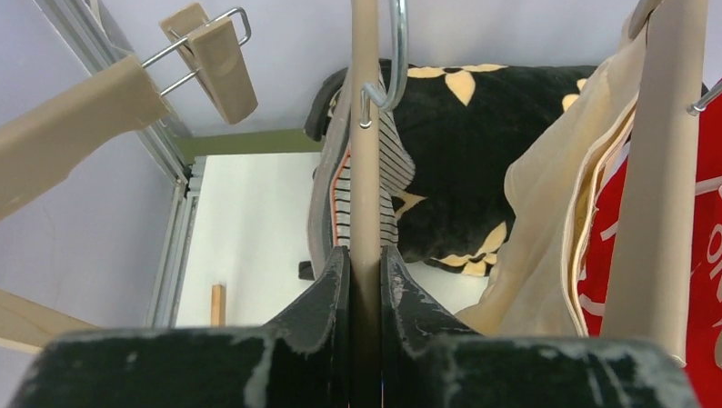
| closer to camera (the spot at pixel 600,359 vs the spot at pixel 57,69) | spot at pixel 600,359 |
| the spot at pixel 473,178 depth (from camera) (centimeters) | 48.6 |
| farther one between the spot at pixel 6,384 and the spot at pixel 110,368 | spot at pixel 6,384 |
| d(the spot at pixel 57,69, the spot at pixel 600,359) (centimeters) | 59.4 |
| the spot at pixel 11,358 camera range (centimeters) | 38.8 |
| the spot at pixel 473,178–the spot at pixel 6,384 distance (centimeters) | 53.0 |
